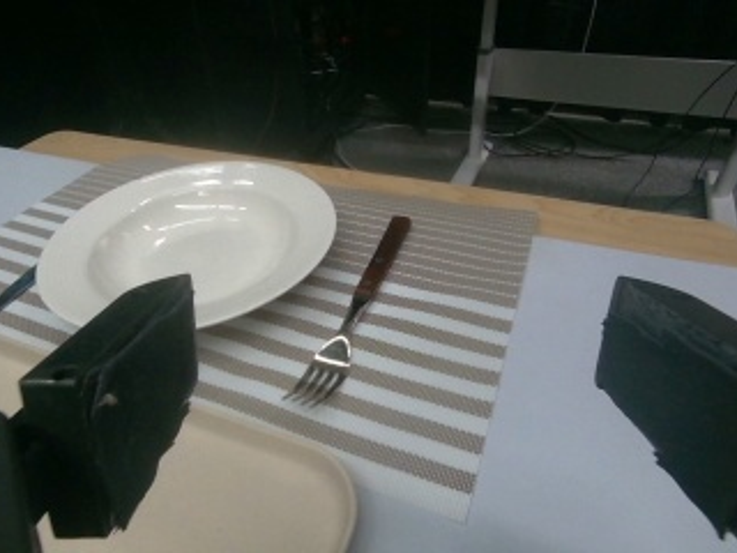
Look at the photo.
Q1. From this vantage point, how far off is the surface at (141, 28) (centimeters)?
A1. 141.4 cm.

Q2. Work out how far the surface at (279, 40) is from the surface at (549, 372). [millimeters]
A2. 1436 mm.

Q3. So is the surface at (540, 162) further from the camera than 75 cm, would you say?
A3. Yes.

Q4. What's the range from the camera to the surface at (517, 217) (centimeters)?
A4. 43.9 cm.

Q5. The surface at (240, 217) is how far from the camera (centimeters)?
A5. 41.4 cm.

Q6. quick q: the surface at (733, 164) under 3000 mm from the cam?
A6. Yes.

